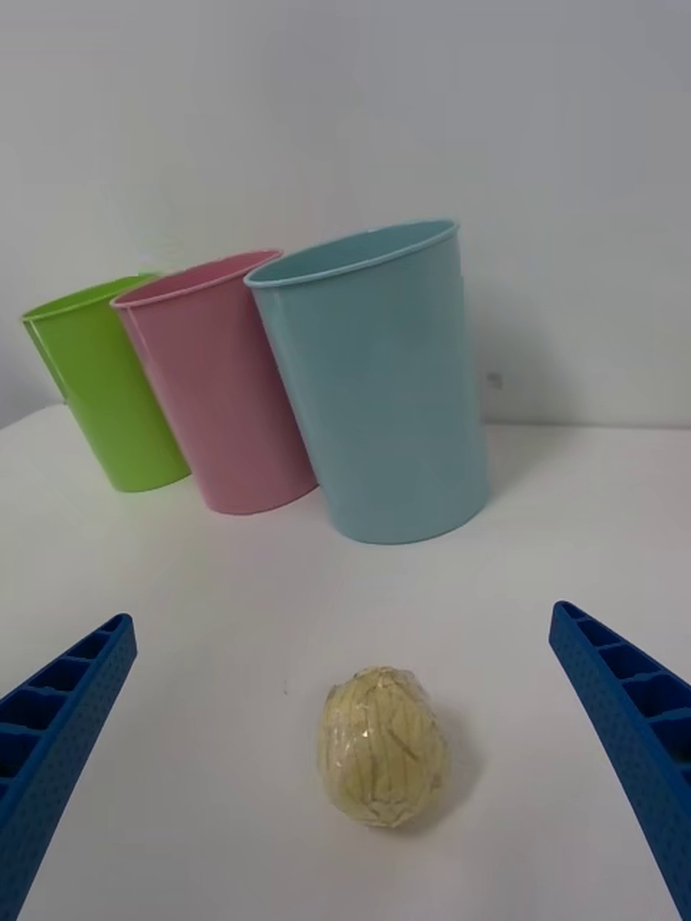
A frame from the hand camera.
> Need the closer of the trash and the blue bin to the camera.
the trash
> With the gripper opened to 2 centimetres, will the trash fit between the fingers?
nope
